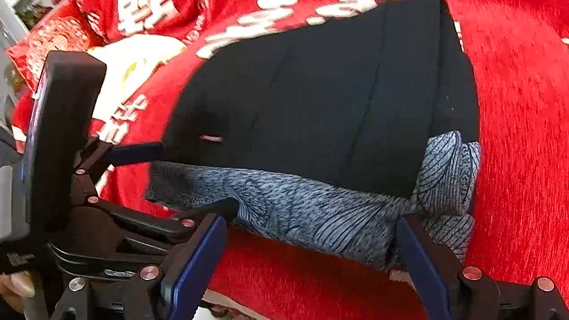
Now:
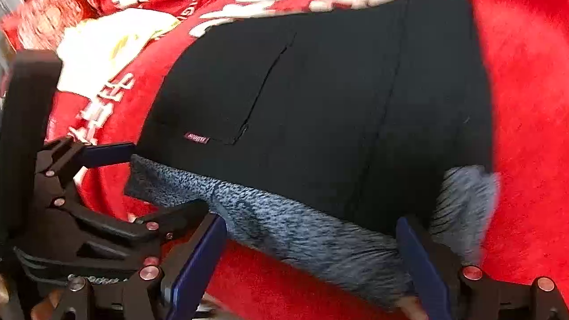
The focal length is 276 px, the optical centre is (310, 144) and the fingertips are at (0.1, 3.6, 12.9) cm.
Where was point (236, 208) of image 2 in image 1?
[245, 187]
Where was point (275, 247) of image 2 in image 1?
[279, 218]
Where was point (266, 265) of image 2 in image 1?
[275, 253]
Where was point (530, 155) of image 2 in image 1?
[517, 135]
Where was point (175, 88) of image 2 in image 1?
[187, 103]
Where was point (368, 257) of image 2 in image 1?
[355, 212]
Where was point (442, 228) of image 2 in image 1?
[427, 187]
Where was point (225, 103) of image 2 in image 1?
[233, 108]
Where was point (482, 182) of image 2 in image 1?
[464, 145]
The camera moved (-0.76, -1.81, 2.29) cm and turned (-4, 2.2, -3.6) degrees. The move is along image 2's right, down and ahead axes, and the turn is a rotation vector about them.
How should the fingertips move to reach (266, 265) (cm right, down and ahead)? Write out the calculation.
Same point in image 1: (275, 253)
Lens distortion: small
Corrected for the turn = (275, 253) rotated by (4, -2.2, 3.6) degrees = (259, 229)
Parallax in y = 229 − 265 = -36 px
Pixels from centre = 229 − 144 = 85 px
Depth = (focal length × move down − pixels from centre × move ahead) ÷ parallax = (276 × (-1.81) − 85 × 2.29) ÷ (-36) = (-499.56 − 194.65) ÷ (-36) = -694.21 ÷ (-36) = 19.3 cm
Right of the camera ≈ -3.3 cm
Down from the camera ≈ 9.2 cm
From the fingertips = (right, down, depth) − fingertips = (-3.3, 9.2, 19.3) − (0.1, 3.6, 12.9) = (-3.4, 5.6, 6.4) cm
Would closing now pinch that exact spot? no
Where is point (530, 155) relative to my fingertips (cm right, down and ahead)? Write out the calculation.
Same point in image 1: (517, 135)
Lens distortion: too large to triangulate
Depth by eye ≈ 16.1 cm
Right of the camera ≈ 16.8 cm
Down from the camera ≈ 0.8 cm
From the fingertips = (right, down, depth) − fingertips = (16.8, 0.8, 16.1) − (0.1, 3.6, 12.9) = (16.7, -2.8, 3.2) cm
Would closing now pinch that exact spot? no
